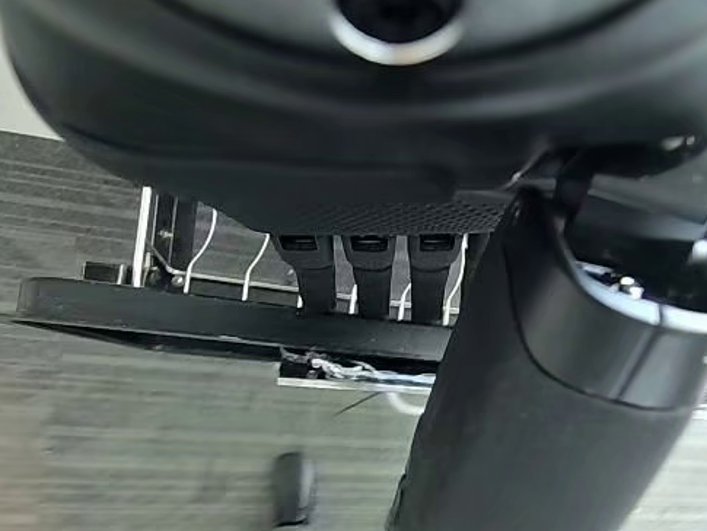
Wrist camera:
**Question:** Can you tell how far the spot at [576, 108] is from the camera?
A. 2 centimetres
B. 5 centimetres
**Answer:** B

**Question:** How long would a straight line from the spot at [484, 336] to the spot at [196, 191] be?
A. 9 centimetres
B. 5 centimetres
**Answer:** B

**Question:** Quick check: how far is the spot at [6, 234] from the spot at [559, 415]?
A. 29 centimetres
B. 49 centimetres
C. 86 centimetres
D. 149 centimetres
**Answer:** C

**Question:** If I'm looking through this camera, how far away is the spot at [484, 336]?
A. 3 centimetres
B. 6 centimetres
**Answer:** B

